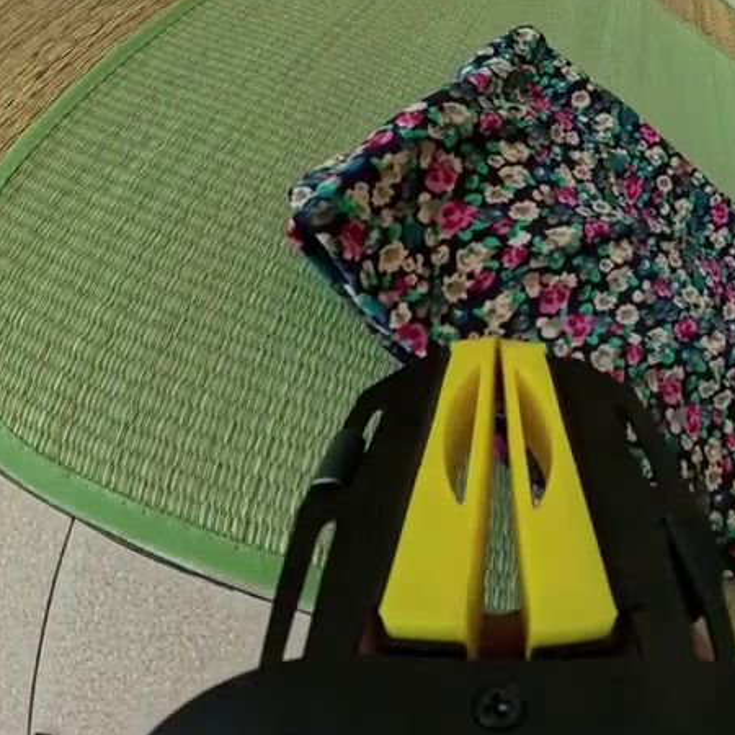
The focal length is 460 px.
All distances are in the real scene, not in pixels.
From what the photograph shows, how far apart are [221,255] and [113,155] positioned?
11.0cm

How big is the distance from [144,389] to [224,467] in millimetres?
57

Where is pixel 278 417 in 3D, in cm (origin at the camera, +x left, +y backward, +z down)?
(4.6, -23.6, 2.5)

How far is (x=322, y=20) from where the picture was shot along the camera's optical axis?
1.130 feet

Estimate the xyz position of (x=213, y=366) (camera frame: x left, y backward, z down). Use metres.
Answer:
(0.081, -0.238, 0.000)

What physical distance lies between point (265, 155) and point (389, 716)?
307mm

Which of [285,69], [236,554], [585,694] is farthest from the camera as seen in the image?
[285,69]

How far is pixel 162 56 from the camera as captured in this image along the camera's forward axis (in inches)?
11.69

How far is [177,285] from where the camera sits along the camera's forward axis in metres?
0.25

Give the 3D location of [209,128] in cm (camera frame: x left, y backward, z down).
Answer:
(11.5, -28.5, -15.7)

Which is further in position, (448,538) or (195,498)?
(195,498)

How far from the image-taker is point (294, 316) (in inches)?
10.09

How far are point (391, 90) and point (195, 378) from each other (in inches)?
10.38

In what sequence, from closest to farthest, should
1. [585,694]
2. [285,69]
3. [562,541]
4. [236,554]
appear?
[585,694]
[562,541]
[236,554]
[285,69]

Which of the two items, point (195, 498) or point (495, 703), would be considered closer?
point (495, 703)

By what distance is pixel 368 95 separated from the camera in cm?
32.5

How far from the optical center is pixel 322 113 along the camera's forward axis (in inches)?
12.16

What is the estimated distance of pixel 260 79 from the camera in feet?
1.01

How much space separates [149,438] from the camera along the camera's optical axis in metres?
0.22

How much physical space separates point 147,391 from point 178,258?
0.248 feet

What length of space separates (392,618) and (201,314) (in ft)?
0.70

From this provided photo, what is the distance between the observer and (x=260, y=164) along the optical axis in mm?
284
